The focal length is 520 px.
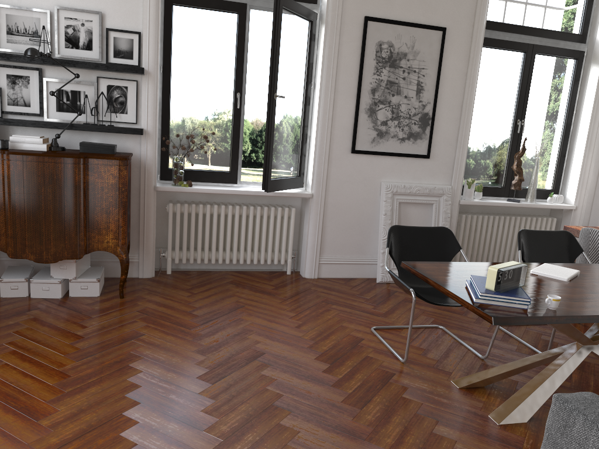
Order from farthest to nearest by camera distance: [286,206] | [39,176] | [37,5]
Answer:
[286,206]
[37,5]
[39,176]

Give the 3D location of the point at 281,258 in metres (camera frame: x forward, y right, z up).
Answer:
(5.52, -0.19, -0.24)

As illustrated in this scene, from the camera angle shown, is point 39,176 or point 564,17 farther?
point 564,17

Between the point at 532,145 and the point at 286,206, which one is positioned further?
the point at 532,145

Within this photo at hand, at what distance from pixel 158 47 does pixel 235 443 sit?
3.56 metres

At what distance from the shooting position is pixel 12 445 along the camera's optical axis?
243 centimetres

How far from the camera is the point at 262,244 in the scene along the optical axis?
5.43 m

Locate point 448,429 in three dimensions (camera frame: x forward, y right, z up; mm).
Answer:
(2854, 819, -1069)

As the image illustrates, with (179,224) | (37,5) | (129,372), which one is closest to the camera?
(129,372)

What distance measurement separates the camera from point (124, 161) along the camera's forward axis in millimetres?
4199

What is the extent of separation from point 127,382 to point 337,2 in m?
3.86

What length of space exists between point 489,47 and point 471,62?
541 mm

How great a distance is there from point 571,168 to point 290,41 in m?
3.77

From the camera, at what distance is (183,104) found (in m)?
5.08

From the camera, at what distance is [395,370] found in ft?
11.5

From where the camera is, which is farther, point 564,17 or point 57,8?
point 564,17

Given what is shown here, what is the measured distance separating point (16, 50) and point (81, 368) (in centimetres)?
283

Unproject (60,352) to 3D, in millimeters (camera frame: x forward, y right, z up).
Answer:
(3386, -1560, -761)

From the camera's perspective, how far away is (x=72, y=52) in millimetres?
4458

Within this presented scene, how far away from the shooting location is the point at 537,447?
2758mm

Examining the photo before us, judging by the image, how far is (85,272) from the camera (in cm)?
457

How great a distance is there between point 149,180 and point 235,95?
3.95ft

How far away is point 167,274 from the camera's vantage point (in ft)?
17.1
